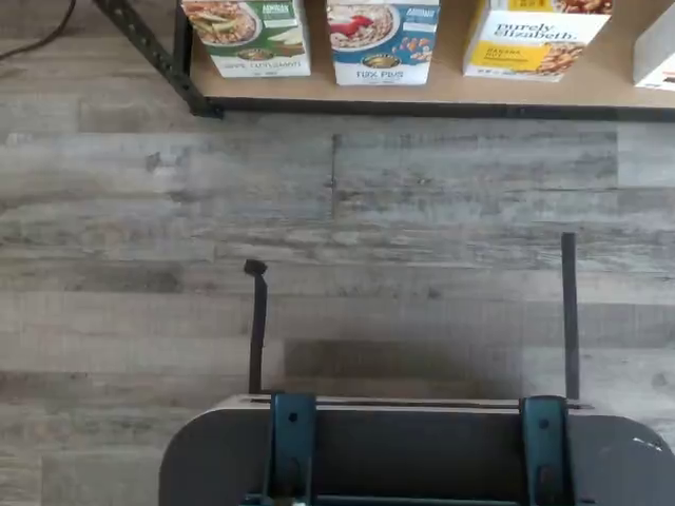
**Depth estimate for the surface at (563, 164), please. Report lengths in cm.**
94.6

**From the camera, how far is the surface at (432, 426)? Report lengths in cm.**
61.5

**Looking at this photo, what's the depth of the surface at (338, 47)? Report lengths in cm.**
78.1

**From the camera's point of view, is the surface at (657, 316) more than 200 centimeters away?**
nope

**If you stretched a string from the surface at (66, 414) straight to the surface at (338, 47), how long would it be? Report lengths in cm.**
66.9

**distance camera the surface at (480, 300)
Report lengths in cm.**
93.9

